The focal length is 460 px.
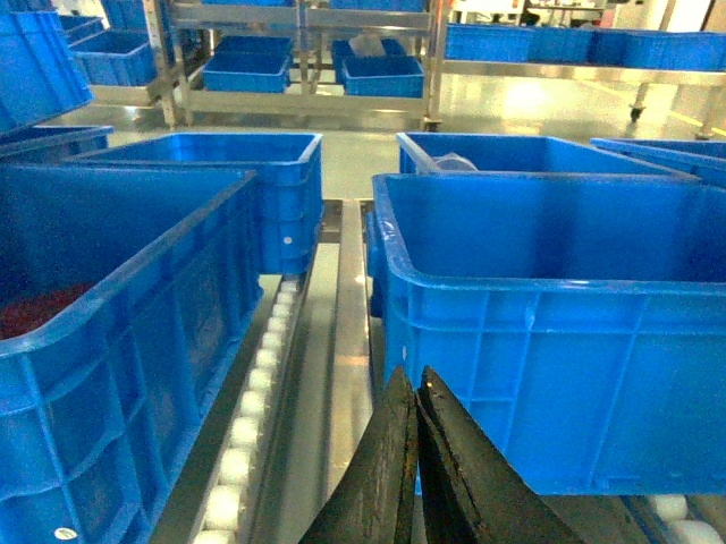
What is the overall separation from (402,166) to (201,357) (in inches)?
23.39

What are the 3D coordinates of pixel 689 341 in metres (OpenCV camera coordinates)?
(0.187, 0.037, 0.273)

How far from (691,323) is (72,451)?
338 millimetres

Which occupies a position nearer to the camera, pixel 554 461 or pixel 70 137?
pixel 554 461

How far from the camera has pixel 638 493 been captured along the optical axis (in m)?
0.316

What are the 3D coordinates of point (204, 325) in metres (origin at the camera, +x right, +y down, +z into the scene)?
(-0.150, 0.040, 0.405)

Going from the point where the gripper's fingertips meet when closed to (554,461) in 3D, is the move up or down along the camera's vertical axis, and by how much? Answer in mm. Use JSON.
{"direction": "down", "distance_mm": 101}

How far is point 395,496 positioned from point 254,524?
12.86 inches

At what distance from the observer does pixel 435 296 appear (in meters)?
0.254

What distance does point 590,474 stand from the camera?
31.0 centimetres

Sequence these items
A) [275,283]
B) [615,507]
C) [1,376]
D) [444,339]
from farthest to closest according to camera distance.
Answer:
[275,283], [615,507], [444,339], [1,376]

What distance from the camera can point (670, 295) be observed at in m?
0.256

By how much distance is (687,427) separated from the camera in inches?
12.02

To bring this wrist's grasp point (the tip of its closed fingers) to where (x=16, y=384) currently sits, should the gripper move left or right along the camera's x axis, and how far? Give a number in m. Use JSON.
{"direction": "left", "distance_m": 0.159}

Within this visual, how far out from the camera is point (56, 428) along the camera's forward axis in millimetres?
209

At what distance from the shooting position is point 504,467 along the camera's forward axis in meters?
0.072

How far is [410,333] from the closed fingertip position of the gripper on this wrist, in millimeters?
170

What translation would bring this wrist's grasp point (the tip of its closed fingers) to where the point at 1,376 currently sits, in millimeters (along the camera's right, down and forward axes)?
(-162, 17, 88)

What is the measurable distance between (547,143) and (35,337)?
99.8cm

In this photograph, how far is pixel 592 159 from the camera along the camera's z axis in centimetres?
82.6

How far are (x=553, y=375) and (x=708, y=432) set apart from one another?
128mm

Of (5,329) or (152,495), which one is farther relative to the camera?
(5,329)

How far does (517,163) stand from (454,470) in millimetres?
1018

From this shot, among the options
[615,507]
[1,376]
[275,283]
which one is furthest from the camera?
[275,283]

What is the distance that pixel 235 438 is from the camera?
391 mm

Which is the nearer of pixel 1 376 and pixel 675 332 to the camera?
pixel 1 376

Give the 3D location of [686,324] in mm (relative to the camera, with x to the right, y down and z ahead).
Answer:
(181, 26, 266)
